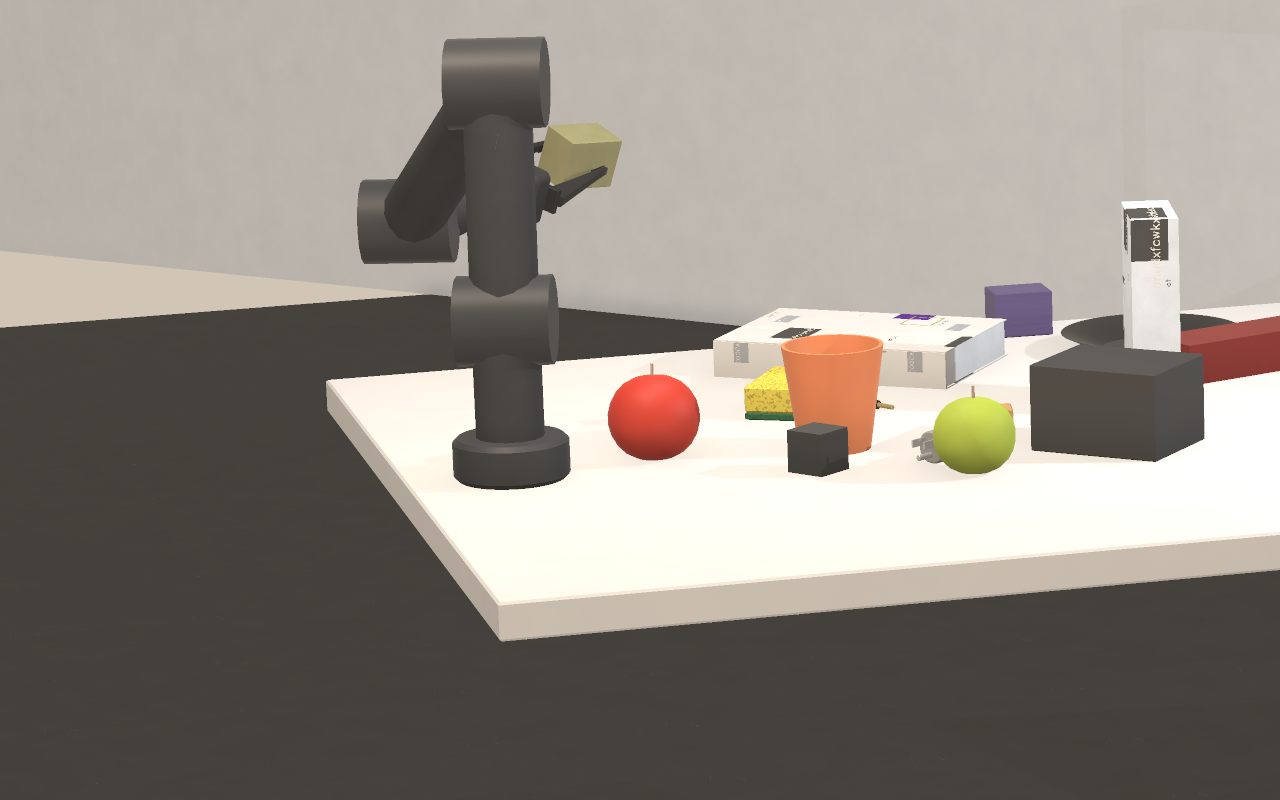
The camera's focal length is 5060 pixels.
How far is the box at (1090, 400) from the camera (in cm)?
421.2
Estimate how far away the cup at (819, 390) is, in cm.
409.3
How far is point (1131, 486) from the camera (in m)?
4.017
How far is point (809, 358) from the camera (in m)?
4.142
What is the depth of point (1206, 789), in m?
5.804
